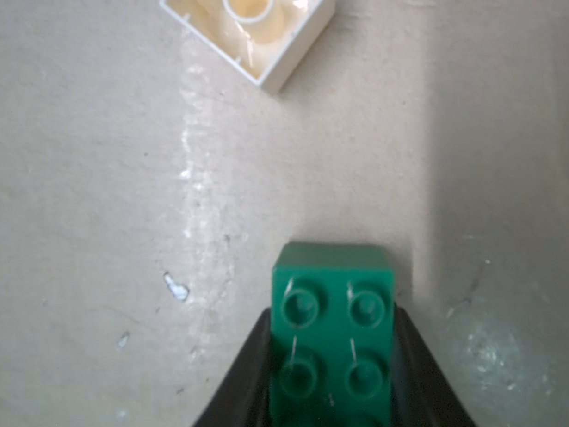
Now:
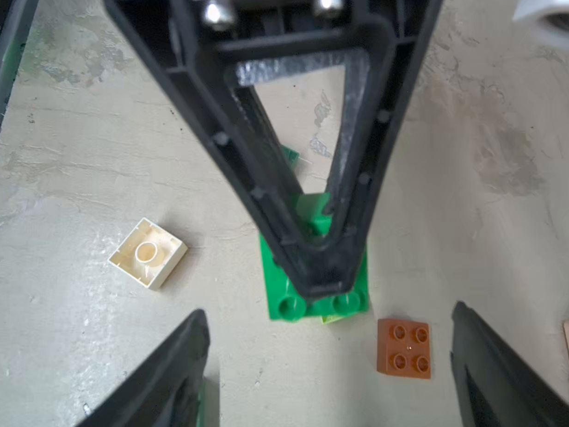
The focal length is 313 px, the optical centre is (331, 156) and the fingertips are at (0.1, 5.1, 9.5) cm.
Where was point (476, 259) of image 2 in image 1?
out of view
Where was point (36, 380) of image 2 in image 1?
[81, 218]
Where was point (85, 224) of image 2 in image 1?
out of view
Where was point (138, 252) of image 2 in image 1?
out of view
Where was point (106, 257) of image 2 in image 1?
out of view
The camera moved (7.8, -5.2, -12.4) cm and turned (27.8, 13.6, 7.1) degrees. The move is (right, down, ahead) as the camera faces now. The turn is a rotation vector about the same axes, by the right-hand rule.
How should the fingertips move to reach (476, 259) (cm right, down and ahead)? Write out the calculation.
Match in image 1: out of view, so can't triangulate
Depth by eye ~ 27.4 cm
Right of the camera ~ 12.8 cm
Down from the camera ~ 8.4 cm
From the fingertips = (right, down, depth) - fingertips = (12.8, 8.4, 27.4) - (0.1, 5.1, 9.5) = (12.7, 3.3, 17.9) cm
Between the fingers? no
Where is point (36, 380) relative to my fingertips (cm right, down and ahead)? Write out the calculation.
Match in image 1: (81, 218)
Lens distortion: small
Without the rotation = (81, 218) rotated by (-27.8, -13.6, -7.1) degrees = (-185, 542)
Disparity in x = -185 - 36 = -221 px
Pixels from centre = -185 - 331 = -516 px
Depth = (focal length * move right - pixels from centre * move ahead) / disparity = (313 * 7.8 - (-516) * (-12.4)) / (-221) = (2441.4 - 6398.4) / (-221) = -3957 / (-221) = 17.9 cm
Right of the camera ~ -17.0 cm
Down from the camera ~ 12.0 cm
From the fingertips = (right, down, depth) - fingertips = (-17.0, 12.0, 17.9) - (0.1, 5.1, 9.5) = (-17.1, 6.9, 8.4) cm
Between the fingers? no
